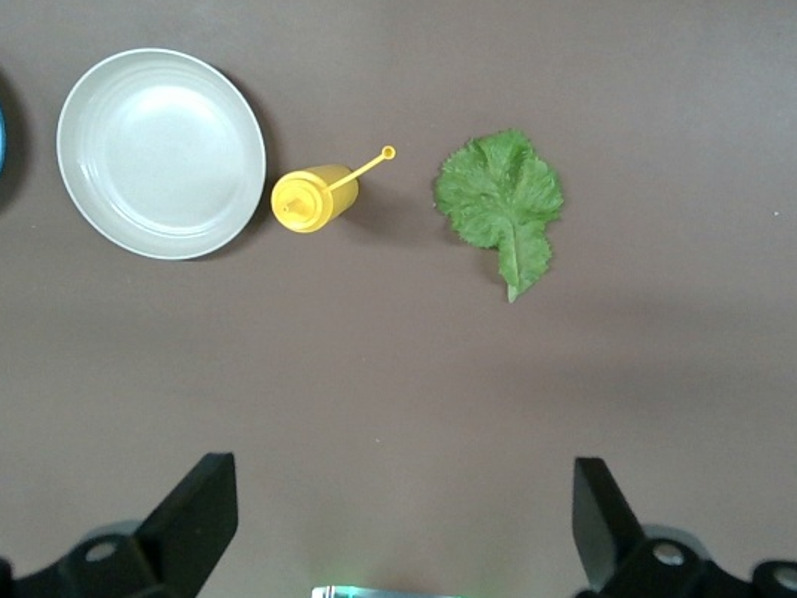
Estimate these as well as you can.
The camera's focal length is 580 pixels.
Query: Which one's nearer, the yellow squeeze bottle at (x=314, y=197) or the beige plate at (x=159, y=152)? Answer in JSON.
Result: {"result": "yellow squeeze bottle"}
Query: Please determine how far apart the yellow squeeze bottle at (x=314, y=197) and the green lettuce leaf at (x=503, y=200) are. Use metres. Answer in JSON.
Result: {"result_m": 0.209}
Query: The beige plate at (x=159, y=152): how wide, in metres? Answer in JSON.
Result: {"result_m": 0.197}
